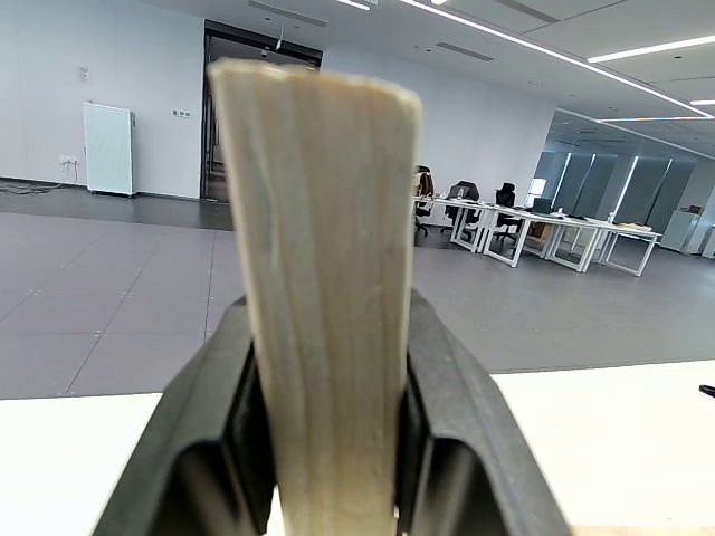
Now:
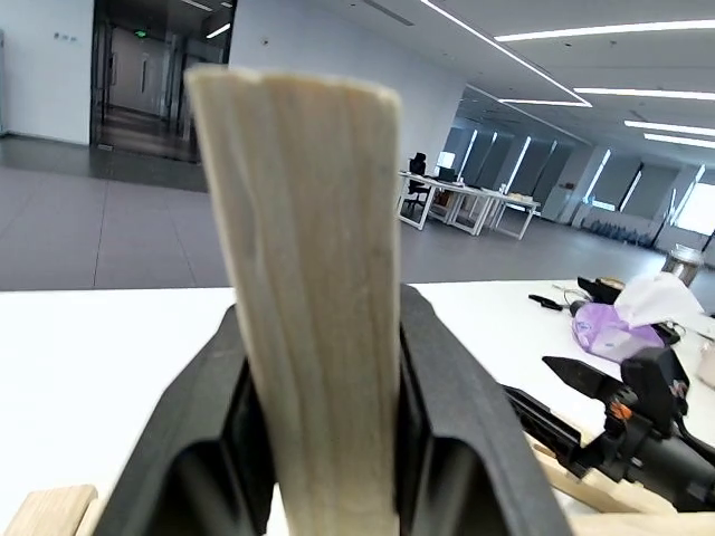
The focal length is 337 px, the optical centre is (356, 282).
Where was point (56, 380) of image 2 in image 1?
hidden
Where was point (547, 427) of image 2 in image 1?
out of view
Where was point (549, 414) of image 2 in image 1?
out of view
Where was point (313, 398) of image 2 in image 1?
moved
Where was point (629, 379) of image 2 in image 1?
out of view
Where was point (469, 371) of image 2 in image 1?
on the gripper
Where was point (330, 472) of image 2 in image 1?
moved
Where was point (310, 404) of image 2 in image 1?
moved
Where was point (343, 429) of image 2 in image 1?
moved
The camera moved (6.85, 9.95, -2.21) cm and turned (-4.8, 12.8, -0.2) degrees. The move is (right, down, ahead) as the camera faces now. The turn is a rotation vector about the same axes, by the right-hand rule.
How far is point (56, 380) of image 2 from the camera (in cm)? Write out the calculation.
In image 1: hidden, so can't triangulate
Estimated depth ~ 28.4 cm
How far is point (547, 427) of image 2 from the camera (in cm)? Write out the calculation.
In image 1: out of view, so can't triangulate
Estimated depth ~ 26.5 cm
